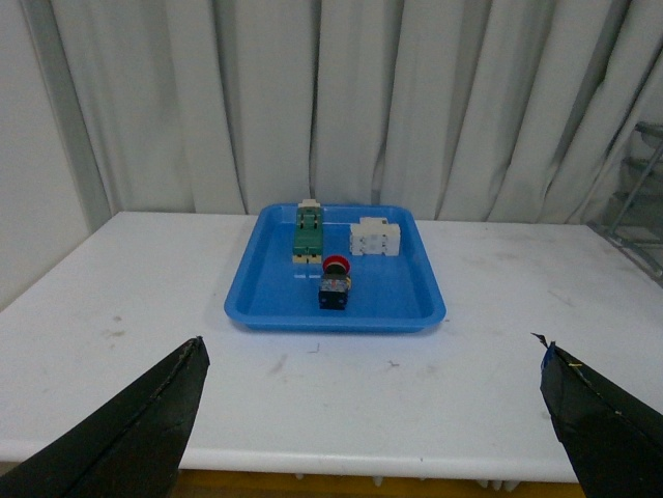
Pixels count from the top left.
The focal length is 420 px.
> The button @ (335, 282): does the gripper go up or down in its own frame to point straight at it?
down
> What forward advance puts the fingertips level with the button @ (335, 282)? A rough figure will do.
0.36 m
